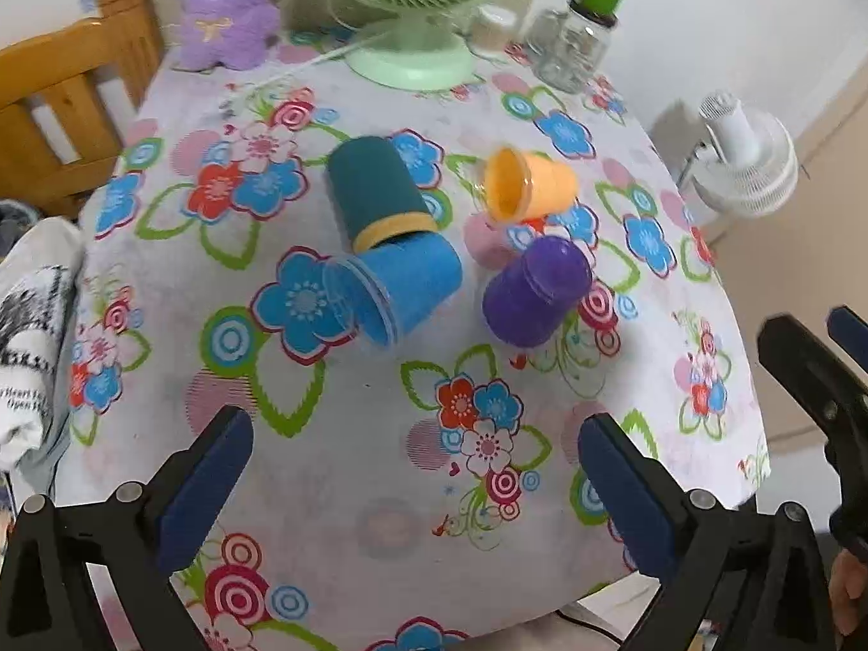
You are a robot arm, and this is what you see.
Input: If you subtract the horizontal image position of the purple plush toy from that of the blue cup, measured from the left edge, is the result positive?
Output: yes
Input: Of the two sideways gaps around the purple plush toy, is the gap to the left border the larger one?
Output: no
